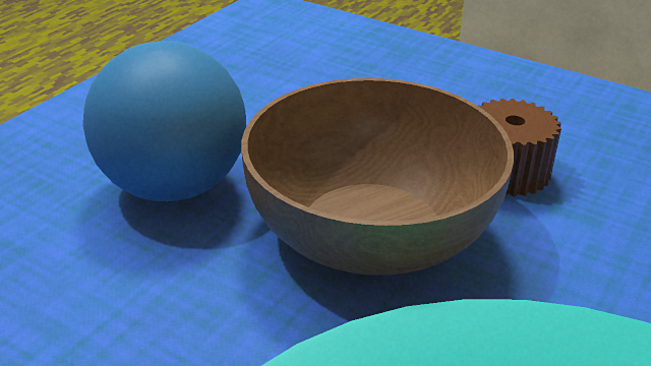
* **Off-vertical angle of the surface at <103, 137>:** 13°
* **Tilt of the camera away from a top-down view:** 55°
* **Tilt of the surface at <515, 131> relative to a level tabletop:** 0°
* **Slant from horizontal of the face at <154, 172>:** 87°
